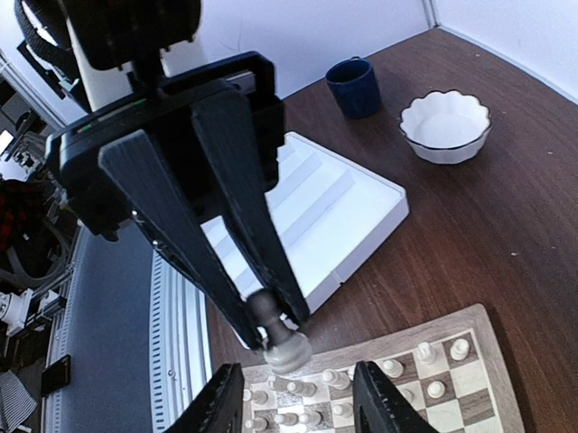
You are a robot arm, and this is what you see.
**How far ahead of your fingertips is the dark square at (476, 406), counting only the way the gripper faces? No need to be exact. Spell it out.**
Six centimetres

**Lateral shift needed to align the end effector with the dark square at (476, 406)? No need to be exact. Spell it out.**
Right by sixteen centimetres

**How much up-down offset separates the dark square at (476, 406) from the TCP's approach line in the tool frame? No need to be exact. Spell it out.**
Down by sixteen centimetres

